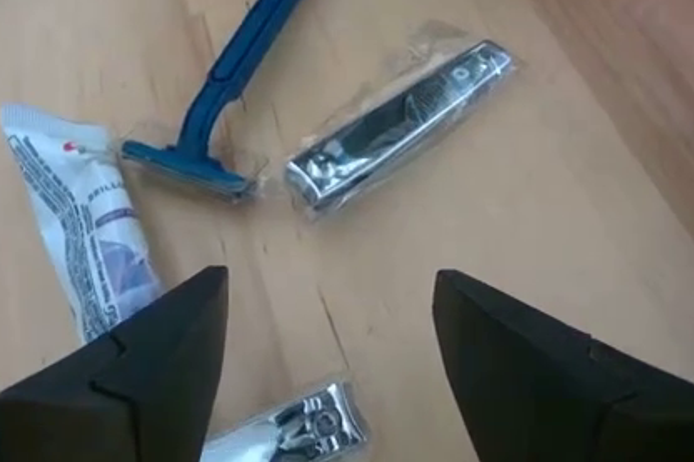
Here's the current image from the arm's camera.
Is a leftward move in the image the correct choice for getting from the blue razor seen at 237,67 to the white tube seen at 87,232?
yes
Suppose someone at the camera is told the blue razor seen at 237,67 is rightward of the white tube seen at 87,232. Were they told the truth?
yes
